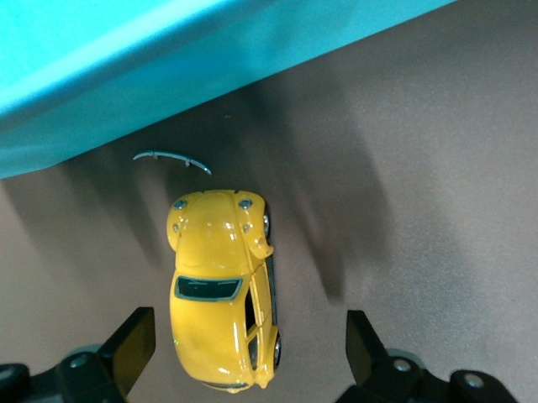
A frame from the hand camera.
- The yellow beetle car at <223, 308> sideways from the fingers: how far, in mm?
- 10 millimetres to the left
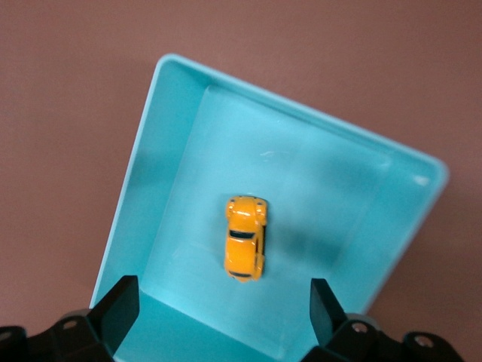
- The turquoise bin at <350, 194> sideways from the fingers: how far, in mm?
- 130 millimetres to the right
